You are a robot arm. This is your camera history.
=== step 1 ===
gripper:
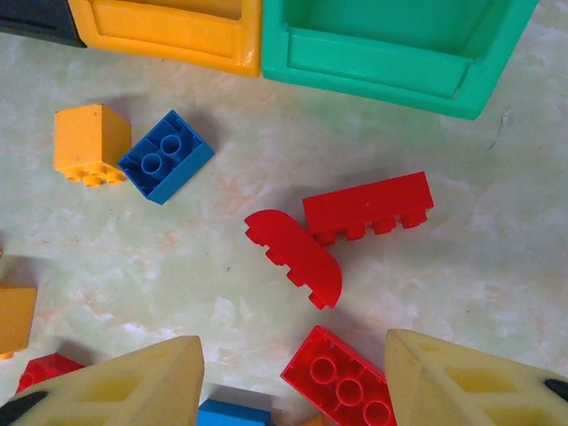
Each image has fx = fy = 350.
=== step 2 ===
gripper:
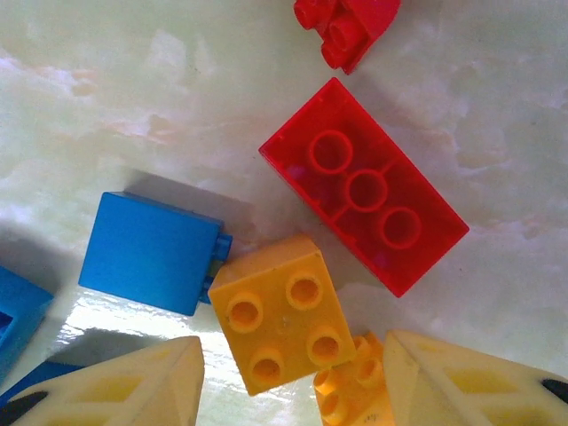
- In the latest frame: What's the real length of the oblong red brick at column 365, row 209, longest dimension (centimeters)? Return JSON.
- {"answer_cm": 6.4}
